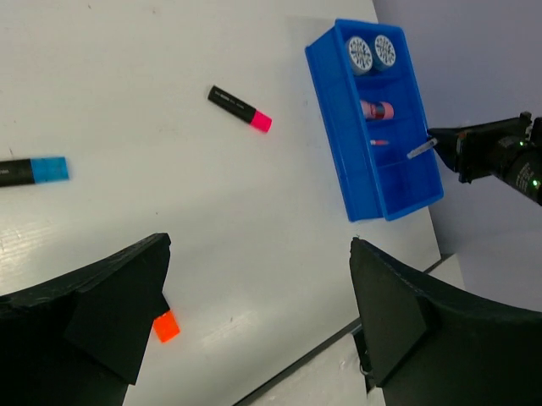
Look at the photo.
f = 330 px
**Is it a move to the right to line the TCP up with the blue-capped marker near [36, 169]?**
No.

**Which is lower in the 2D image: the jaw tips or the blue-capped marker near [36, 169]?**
The jaw tips are lower in the 2D image.

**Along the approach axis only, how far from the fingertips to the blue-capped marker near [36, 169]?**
About 165 mm, forward only.

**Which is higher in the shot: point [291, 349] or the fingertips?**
The fingertips are higher in the shot.

